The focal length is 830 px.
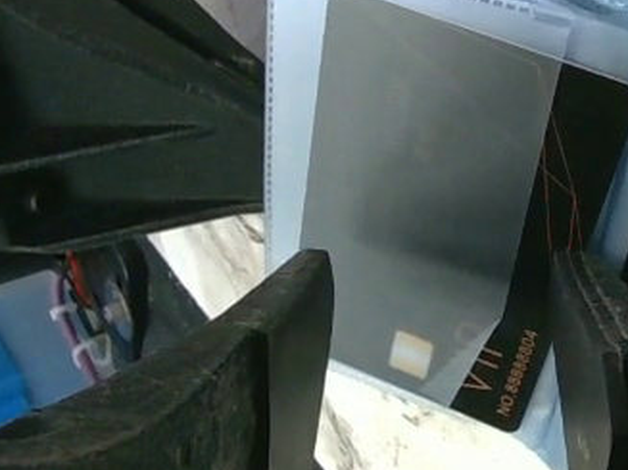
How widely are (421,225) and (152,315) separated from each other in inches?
10.79

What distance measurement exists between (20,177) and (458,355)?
0.104 m

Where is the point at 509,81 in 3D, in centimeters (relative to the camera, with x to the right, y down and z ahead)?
(3.2, -2.5, 13.1)

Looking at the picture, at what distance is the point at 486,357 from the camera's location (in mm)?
165

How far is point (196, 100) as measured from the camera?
0.182 metres

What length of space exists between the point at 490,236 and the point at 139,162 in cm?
8.6

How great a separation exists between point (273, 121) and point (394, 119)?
0.024 m

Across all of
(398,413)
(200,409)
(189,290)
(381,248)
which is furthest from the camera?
(189,290)

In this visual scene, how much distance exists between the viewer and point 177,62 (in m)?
0.178

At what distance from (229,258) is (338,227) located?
14.7cm

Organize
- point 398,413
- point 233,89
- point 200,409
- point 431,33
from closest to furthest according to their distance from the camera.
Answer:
point 200,409 → point 431,33 → point 233,89 → point 398,413

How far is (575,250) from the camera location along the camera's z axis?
0.135 meters

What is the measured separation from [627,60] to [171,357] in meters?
0.077

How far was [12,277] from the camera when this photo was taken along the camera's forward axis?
17.93 inches

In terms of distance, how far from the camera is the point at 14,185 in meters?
0.198

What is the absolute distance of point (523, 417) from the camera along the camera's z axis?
0.170 meters

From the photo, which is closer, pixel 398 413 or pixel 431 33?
pixel 431 33

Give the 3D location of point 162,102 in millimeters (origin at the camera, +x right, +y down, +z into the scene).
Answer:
(-31, -28, 184)

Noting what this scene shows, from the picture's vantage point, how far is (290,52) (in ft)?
0.480

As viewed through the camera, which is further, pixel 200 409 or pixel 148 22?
pixel 148 22

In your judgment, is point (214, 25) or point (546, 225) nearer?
point (546, 225)

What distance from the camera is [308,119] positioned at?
0.153 metres

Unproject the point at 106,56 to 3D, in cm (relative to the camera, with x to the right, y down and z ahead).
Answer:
(-4.0, -3.6, 17.3)
